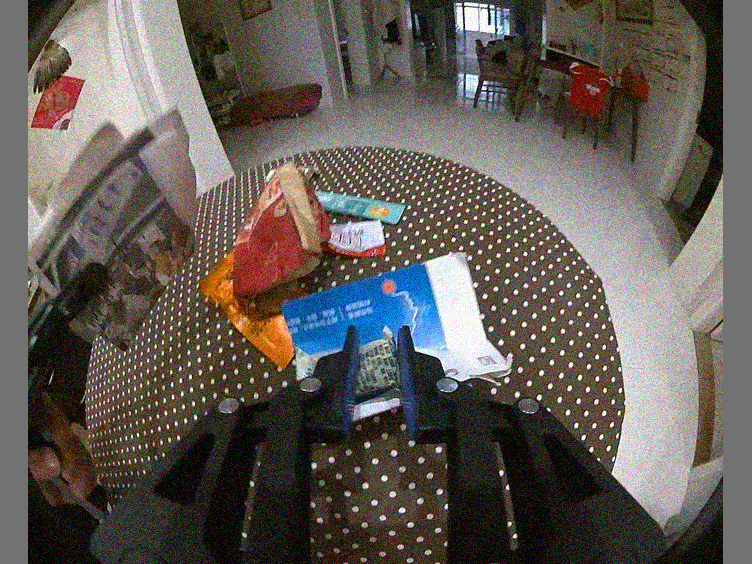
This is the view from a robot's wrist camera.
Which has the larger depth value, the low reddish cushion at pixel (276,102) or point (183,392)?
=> From the camera's viewpoint, the farther of the low reddish cushion at pixel (276,102) and point (183,392) is the low reddish cushion at pixel (276,102).
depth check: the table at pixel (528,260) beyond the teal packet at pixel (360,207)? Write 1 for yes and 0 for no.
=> 0
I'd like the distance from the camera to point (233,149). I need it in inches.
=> Point (233,149) sits 88.9 in from the camera.
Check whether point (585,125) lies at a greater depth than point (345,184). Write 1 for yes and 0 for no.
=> 1
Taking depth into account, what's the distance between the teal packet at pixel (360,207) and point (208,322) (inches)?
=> The Euclidean distance from the teal packet at pixel (360,207) to point (208,322) measures 7.1 in.
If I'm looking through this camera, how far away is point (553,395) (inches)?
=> Relative to the camera, point (553,395) sits at a depth of 5.2 in.
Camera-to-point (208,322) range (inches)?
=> The depth of point (208,322) is 8.1 in.
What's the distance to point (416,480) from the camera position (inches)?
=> The distance between the lens and point (416,480) is 4.5 in.
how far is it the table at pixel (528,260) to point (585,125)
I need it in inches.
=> The distance of the table at pixel (528,260) from point (585,125) is about 123.0 in.
